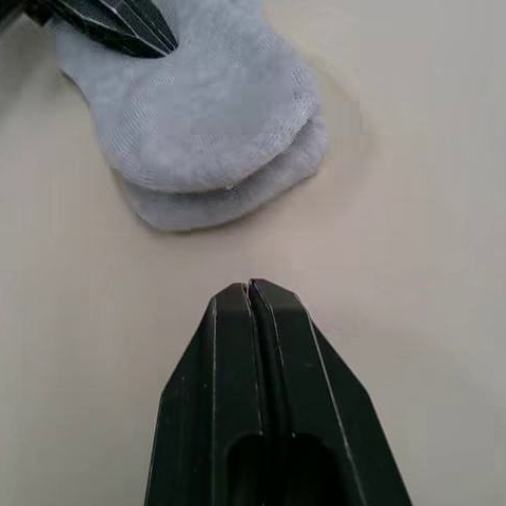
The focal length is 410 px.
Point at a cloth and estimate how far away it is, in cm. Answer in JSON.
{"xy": [211, 127], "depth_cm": 12.5}
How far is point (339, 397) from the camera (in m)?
0.060
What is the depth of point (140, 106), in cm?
14.3
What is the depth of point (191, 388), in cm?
6.3
